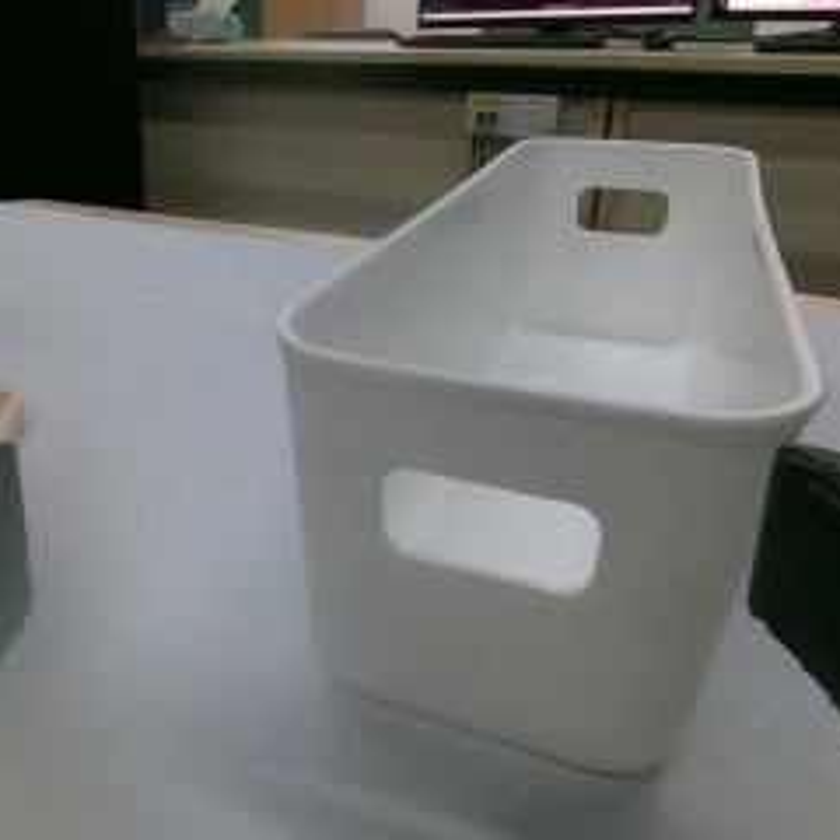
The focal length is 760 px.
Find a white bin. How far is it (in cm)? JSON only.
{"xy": [603, 330], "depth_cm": 37.4}
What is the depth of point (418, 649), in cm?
16.7
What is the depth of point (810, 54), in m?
1.303
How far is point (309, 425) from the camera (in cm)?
15.0
